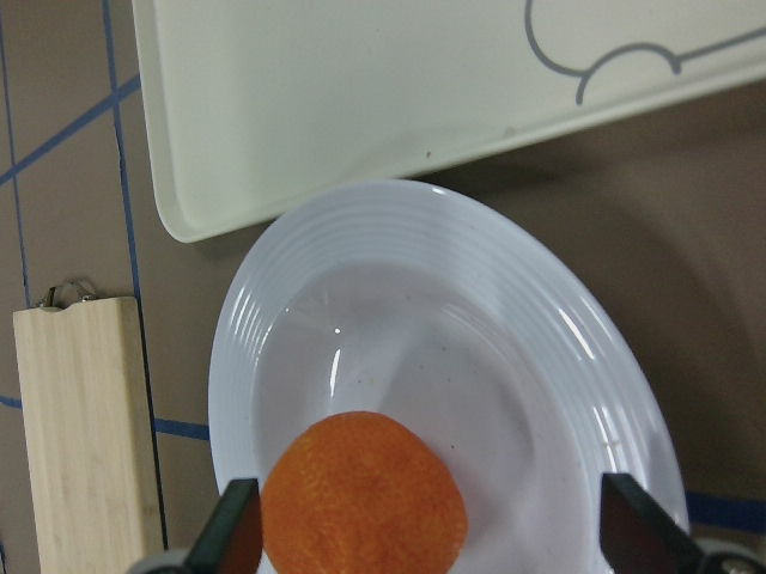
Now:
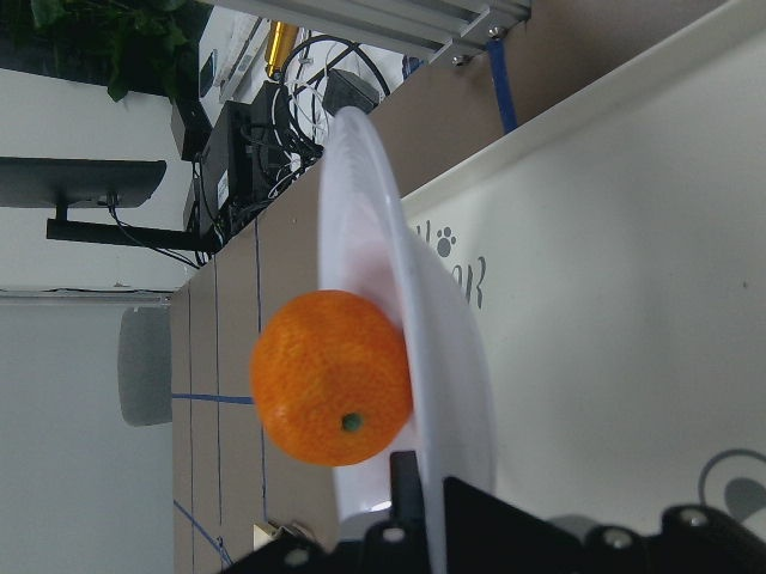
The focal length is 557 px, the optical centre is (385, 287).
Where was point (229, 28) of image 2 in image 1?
out of view
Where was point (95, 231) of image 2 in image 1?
out of view
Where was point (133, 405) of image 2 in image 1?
out of view
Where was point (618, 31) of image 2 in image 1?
out of view
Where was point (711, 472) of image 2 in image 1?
out of view
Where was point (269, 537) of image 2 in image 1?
[32, 313]
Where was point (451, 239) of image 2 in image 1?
out of view
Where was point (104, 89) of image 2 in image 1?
out of view
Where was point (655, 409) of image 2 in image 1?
out of view
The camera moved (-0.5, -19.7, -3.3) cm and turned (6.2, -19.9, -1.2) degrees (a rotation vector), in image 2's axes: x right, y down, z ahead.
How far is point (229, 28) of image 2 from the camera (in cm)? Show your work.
In image 1: out of view, so can't triangulate
Depth by eye ≈ 107.3 cm
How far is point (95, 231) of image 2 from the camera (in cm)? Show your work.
In image 1: out of view, so can't triangulate
Depth by eye ≈ 107.7 cm
